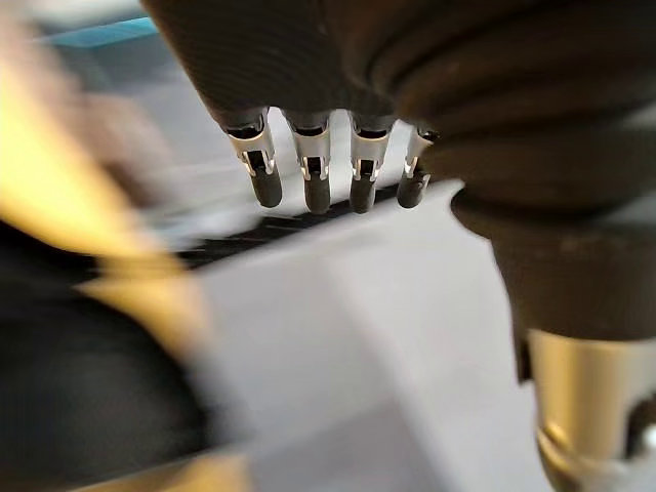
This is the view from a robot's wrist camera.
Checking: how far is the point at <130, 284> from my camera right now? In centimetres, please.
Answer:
26.1
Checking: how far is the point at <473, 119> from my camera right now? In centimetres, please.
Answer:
5.2
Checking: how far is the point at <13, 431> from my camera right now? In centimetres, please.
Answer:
15.1
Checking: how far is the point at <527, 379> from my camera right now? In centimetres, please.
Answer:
6.9
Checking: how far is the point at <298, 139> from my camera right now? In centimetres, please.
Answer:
11.8
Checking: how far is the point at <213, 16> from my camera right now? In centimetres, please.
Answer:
5.6
